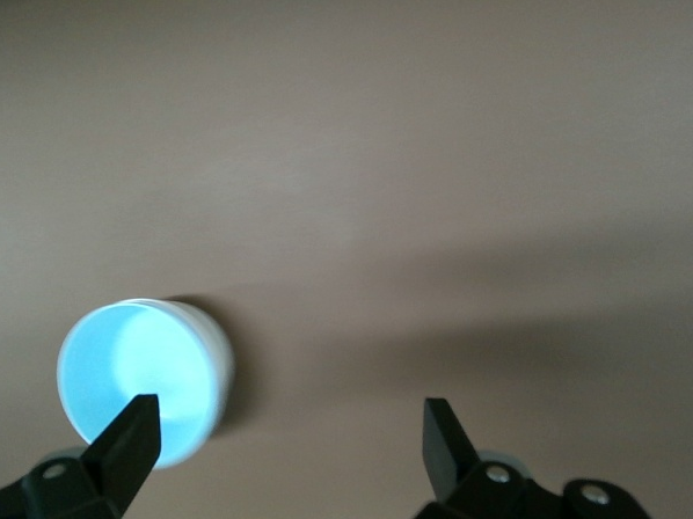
Is the bowl near (143, 378) leftwards compared to the claw? Answer yes or no.

Yes

Determine the axial distance between the fingertips and the bowl near (143, 378). Report lengths in cm.

18.8

